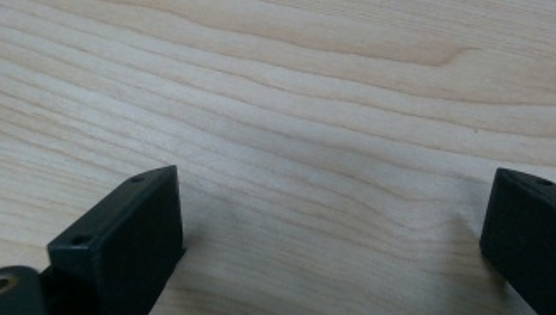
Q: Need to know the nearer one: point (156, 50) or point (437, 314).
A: point (437, 314)
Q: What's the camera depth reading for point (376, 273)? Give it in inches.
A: 3.8
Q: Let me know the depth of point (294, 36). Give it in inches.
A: 5.5
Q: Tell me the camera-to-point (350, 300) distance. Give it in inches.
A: 3.7
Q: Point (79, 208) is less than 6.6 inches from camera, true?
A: yes
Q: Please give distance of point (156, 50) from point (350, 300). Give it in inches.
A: 4.3
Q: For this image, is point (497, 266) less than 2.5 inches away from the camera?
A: no
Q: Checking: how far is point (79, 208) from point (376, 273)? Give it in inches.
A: 3.4
